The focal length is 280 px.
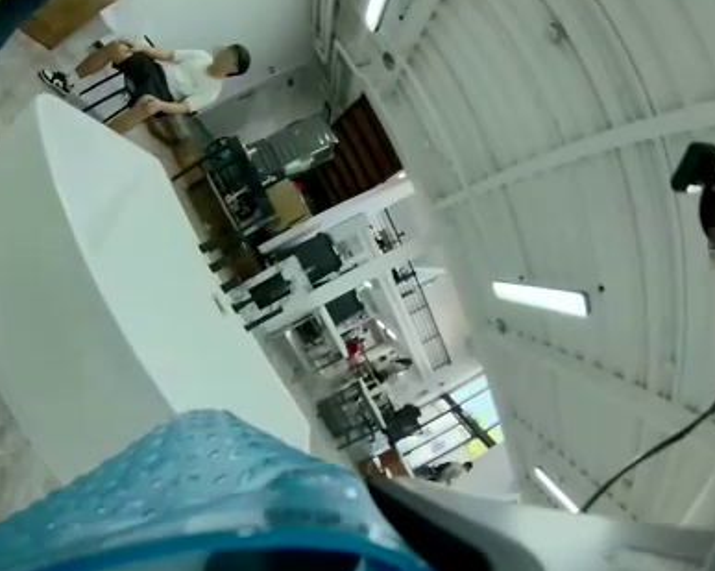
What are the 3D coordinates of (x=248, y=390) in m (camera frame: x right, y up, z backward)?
(-0.376, -0.352, -0.863)

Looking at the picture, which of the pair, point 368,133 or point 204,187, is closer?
point 204,187

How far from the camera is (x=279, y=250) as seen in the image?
3490mm

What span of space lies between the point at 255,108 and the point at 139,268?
4684mm

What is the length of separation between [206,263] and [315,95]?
462.8 centimetres

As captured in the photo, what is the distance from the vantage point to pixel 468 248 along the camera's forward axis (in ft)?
11.230

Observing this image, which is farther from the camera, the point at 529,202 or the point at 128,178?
the point at 529,202

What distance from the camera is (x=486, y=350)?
3.777m

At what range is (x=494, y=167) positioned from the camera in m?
2.388

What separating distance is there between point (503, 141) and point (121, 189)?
2.547 m

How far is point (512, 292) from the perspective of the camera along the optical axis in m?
2.455

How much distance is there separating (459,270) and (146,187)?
3.477 m

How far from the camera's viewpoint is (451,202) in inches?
121.56

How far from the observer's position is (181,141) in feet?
9.620

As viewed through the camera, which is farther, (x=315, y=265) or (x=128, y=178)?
(x=315, y=265)

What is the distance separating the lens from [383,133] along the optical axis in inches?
146.20

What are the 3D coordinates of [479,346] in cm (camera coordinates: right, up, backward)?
(178.1, -84.1, -379.4)

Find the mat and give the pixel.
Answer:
[119, 518]
